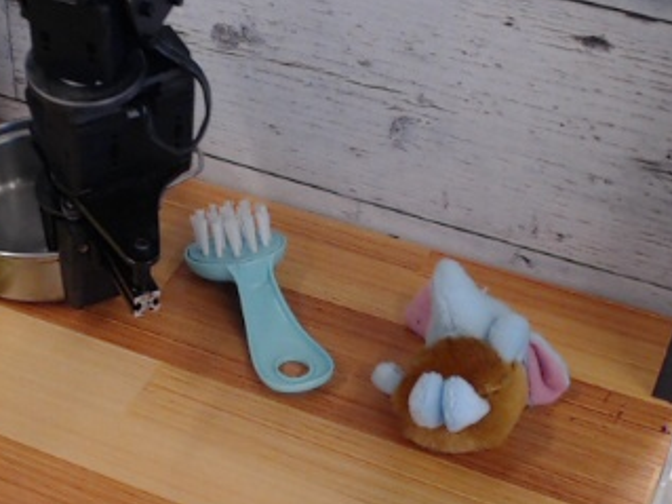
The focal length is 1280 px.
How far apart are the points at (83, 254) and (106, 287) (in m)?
0.036
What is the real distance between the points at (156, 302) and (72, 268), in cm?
3.9
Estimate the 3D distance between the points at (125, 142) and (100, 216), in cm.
2.7
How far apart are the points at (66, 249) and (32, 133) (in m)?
0.057
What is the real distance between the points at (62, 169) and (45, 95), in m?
0.041
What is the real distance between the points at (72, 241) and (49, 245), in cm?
4.2
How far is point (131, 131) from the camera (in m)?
0.438
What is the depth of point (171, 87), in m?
0.431
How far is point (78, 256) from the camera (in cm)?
46.3
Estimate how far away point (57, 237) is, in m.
0.493
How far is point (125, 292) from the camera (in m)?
0.454
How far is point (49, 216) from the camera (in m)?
0.482
